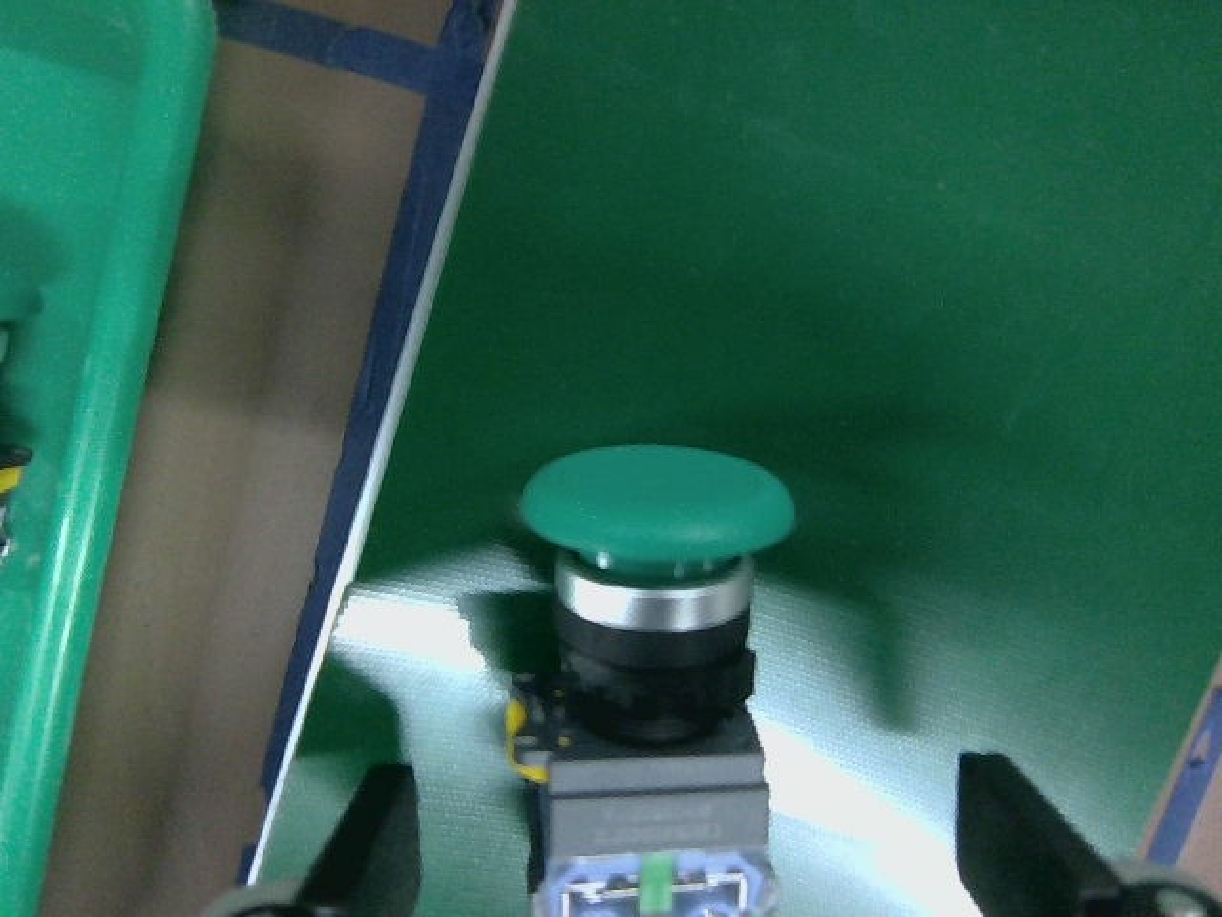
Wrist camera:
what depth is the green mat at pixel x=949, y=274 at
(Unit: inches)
6

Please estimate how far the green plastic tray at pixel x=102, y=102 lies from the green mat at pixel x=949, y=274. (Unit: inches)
7

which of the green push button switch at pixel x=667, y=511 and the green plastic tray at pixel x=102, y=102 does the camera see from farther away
green plastic tray

